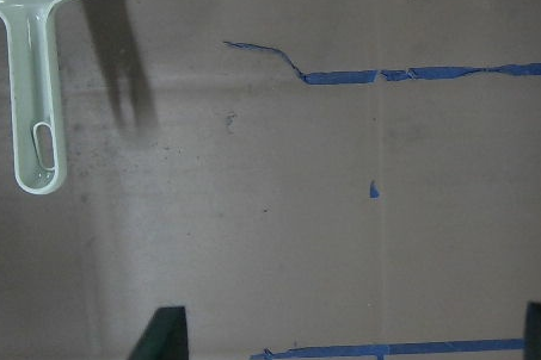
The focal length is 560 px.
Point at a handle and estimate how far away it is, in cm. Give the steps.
Location: (32, 57)
Edge pixels: (25, 6), (42, 193)
Apparent span = √((42 - 25)² + (193 - 6)²) = 188 px
Actual span ≈ 13.0 cm
Distance from the camera = focal length × actual span / apparent span = 560 × 13.0 / 188 = 38.7 cm
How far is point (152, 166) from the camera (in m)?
0.460
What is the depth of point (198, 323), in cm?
48.1
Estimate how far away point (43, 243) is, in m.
0.470
